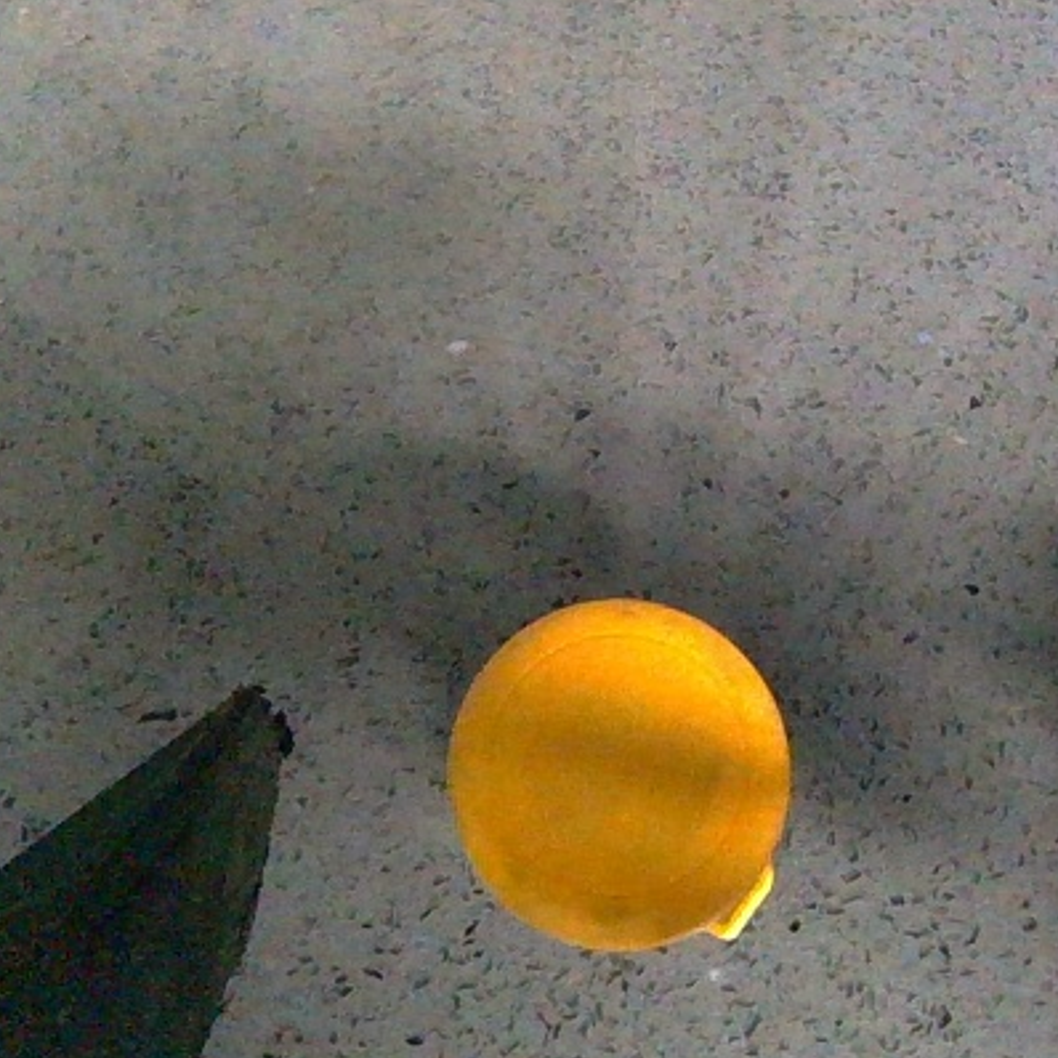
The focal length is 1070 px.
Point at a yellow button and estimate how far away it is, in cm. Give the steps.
Pixel: (618, 772)
Endpoints: (619, 599), (619, 950)
Span in the image = 950 - 599 = 351 px
True span ≈ 3.6 cm
Distance = focal length · true span / span in the image = 1070 · 3.6 / 351 = 11.0 cm
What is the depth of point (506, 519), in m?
0.21
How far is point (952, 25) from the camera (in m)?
0.26
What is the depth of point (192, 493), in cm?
21.3
